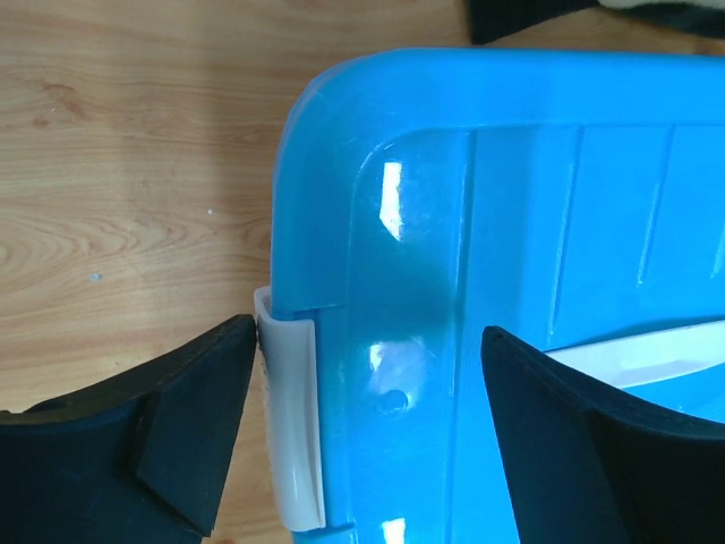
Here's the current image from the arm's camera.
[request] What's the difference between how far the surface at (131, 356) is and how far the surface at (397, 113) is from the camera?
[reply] 17.9 centimeters
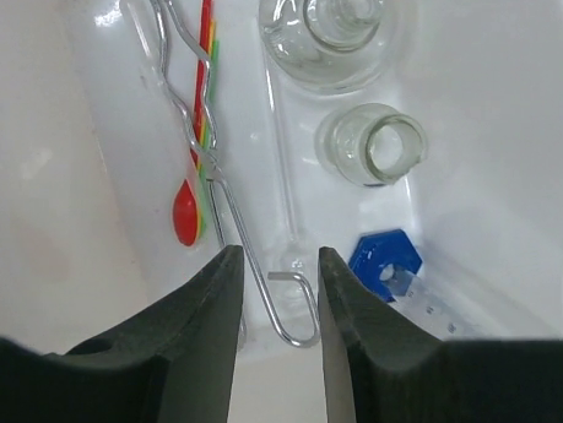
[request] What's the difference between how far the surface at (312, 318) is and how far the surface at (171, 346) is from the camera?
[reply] 24.9 centimeters
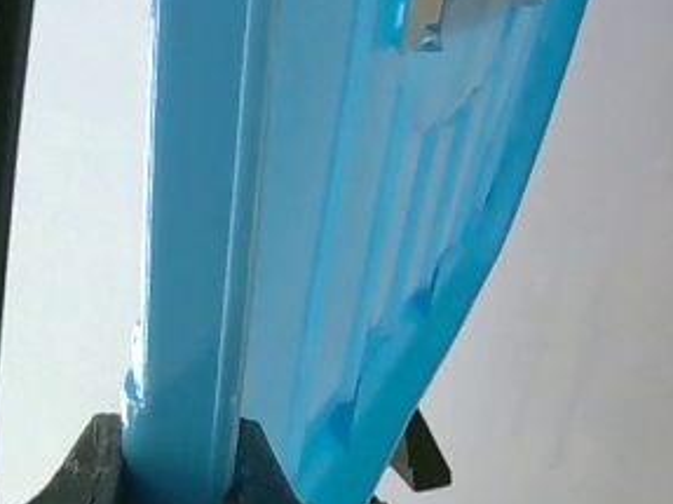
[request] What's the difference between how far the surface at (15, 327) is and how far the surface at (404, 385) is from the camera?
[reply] 74.1 centimeters
